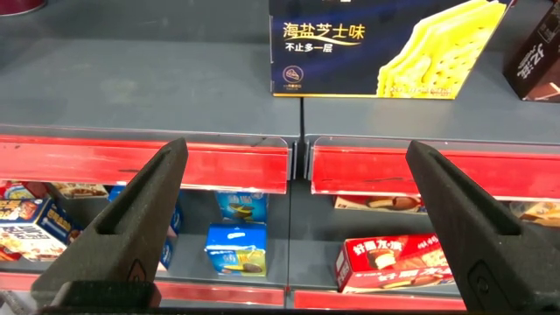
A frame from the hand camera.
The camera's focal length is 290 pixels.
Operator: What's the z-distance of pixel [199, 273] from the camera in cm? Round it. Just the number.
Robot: 55
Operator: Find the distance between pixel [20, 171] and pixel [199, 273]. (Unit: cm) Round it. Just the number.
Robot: 38
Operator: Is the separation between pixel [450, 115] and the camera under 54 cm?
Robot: Yes.
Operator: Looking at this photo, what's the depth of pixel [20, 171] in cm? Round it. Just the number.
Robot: 24
